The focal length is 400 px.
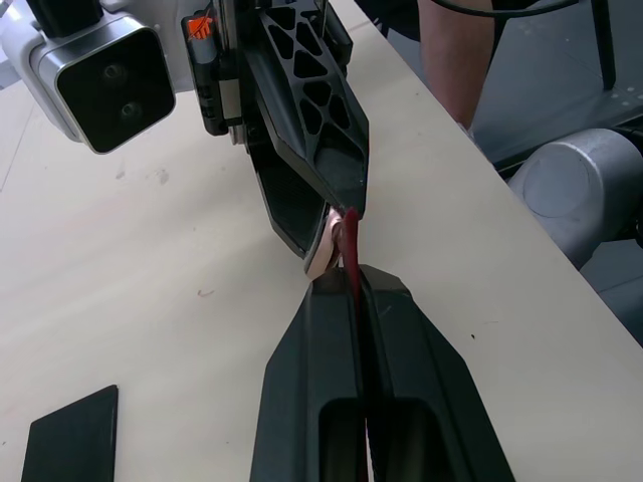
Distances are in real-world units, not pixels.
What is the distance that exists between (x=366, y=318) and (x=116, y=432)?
0.200 metres

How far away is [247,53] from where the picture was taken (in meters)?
0.125

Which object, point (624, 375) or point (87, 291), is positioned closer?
point (624, 375)

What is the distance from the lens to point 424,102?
10.86 inches

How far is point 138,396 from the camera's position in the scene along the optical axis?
21.9 centimetres

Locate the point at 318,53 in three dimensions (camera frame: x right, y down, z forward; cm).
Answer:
(0.0, -5.9, 12.3)

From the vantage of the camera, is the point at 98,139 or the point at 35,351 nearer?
the point at 98,139

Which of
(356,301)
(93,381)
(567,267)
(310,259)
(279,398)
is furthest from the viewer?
(93,381)

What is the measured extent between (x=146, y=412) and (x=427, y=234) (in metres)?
0.179

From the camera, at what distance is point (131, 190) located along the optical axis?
1.137ft

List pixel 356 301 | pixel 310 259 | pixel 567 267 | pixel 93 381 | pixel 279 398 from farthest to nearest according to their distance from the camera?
pixel 93 381
pixel 567 267
pixel 310 259
pixel 356 301
pixel 279 398

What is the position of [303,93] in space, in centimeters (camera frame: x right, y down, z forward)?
(-0.5, -4.2, 11.2)

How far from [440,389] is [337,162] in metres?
0.068

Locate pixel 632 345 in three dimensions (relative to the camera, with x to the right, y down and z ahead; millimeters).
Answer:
(121, 40, 150)

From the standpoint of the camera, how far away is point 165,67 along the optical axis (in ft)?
0.482

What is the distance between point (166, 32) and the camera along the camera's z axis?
0.151m

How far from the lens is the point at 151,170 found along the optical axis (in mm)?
352

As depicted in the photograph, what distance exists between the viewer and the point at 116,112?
0.145m

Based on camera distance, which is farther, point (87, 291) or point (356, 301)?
point (87, 291)

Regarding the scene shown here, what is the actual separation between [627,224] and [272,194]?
30.6 cm

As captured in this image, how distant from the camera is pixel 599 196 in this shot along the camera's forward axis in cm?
29.7

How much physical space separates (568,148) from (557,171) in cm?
2.0
